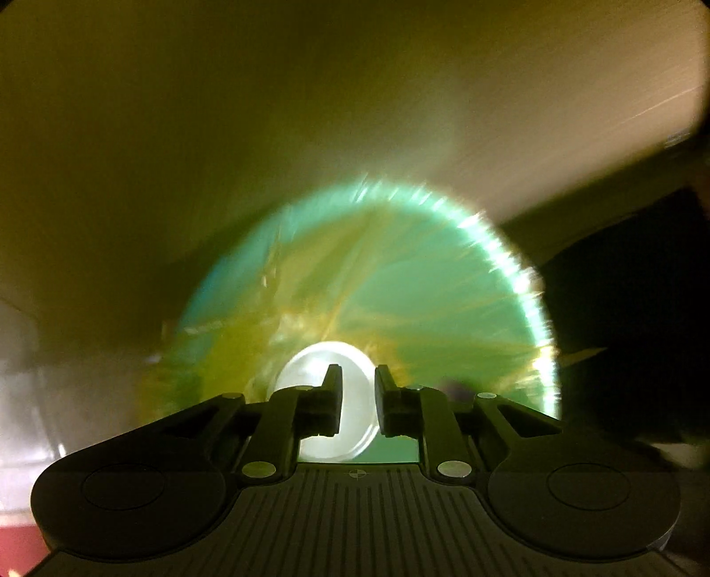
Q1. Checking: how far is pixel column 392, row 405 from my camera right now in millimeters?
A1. 106 mm

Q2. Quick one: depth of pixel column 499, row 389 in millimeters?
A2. 295 mm

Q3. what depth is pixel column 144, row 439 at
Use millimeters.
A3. 59 mm

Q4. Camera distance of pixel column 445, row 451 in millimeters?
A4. 68 mm

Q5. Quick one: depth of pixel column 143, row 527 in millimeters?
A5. 36 mm

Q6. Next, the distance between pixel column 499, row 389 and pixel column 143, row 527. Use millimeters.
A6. 318 mm

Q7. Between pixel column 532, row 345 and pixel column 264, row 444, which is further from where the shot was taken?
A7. pixel column 532, row 345

